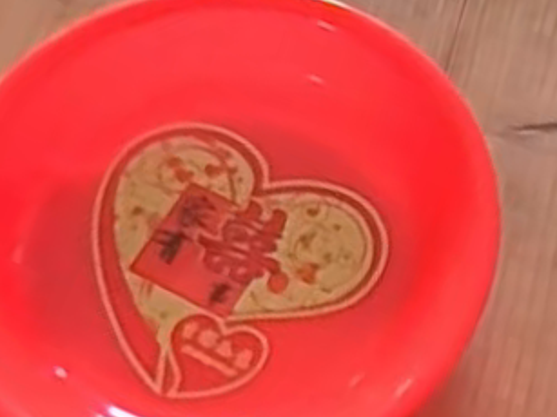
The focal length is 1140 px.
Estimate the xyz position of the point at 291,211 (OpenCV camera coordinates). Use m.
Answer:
(0.005, 0.001, 0.433)

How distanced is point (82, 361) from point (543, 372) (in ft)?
0.52

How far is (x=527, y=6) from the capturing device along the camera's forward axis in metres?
0.47

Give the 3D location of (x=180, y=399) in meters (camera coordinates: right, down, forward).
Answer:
(-0.033, 0.066, 0.401)

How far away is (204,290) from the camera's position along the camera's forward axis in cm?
42.2

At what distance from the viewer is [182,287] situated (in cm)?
42.3

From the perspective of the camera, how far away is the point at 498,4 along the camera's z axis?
0.47 m

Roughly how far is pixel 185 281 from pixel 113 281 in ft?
0.08

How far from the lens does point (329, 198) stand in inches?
17.03

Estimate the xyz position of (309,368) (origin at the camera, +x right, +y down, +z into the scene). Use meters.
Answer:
(0.011, 0.055, 0.395)

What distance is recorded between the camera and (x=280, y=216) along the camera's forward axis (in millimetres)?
433

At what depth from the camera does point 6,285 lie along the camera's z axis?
1.332ft

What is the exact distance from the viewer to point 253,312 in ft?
1.37

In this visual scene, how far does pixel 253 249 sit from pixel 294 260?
16 millimetres

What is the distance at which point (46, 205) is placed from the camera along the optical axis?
1.414 feet

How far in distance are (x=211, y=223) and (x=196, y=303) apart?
1.25 inches
